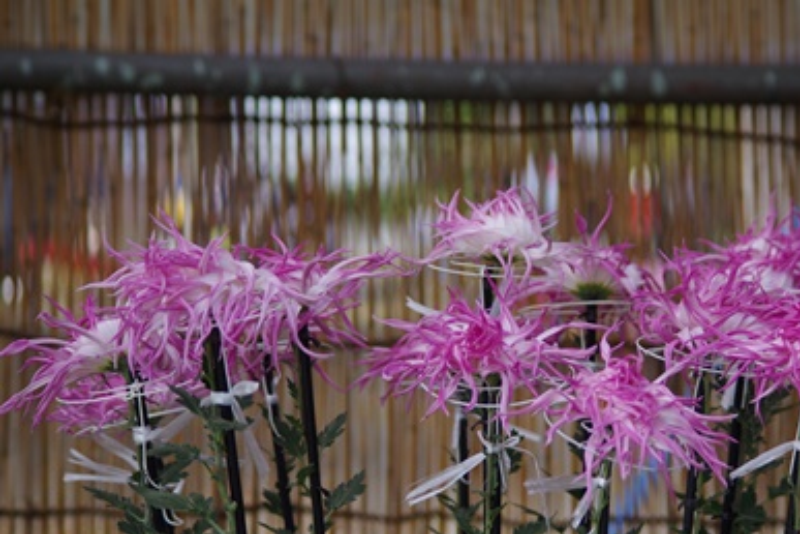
The white plastic tie at (780, 454) has a depth from the camera of 1.4 meters.
From the lens, the white string tie at (242, 421) is about 1.4 meters away.
